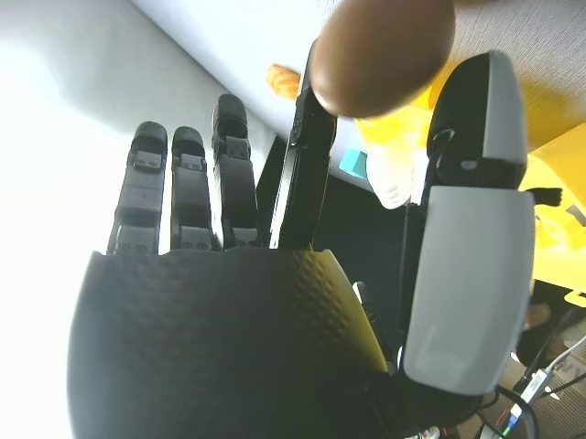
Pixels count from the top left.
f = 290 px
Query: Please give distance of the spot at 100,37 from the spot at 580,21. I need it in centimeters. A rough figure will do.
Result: 32
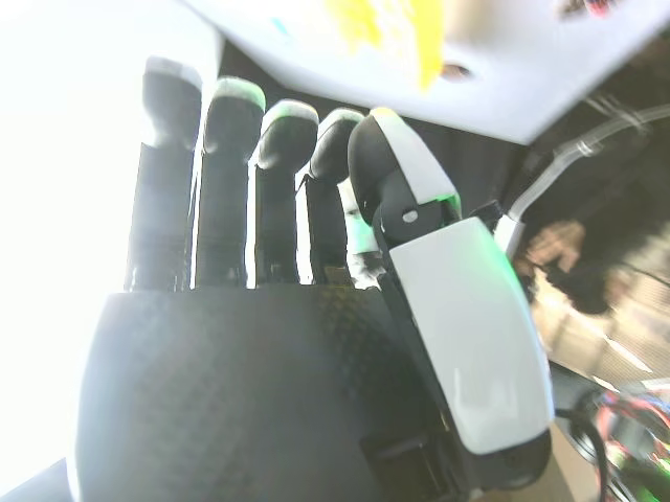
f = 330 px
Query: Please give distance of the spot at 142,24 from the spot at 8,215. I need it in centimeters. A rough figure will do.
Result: 32
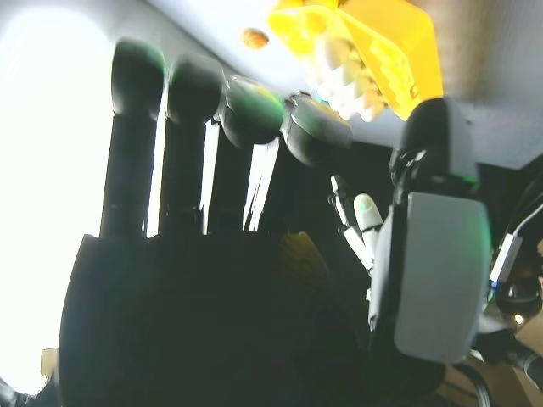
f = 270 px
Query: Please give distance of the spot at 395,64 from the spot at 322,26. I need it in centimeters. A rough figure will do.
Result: 9
